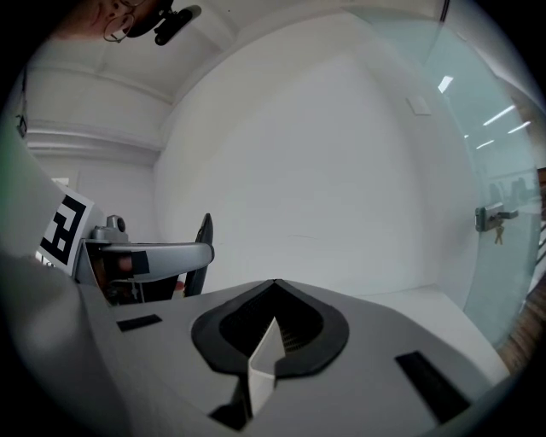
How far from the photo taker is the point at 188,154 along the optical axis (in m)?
0.780

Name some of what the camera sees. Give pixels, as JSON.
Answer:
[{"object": "remote", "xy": [205, 241]}]

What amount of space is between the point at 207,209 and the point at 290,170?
0.522 meters

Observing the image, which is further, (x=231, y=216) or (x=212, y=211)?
(x=212, y=211)

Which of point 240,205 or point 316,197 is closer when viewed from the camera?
point 316,197

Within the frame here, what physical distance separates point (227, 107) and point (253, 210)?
2.155 ft

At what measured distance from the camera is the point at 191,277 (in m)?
0.105

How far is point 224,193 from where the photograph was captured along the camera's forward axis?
0.629 metres

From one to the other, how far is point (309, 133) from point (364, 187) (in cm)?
28.4

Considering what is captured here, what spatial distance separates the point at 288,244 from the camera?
50.1cm

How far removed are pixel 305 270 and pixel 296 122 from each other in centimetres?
59.3

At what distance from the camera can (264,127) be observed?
51.0 cm

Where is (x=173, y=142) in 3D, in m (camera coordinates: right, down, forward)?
(-0.946, -0.686, 0.905)

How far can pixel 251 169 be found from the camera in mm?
552

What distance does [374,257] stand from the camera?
0.370 m

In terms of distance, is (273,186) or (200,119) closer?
(273,186)

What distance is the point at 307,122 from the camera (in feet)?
1.418

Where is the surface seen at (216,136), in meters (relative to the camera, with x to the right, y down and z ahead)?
(-0.350, -0.470, 0.643)
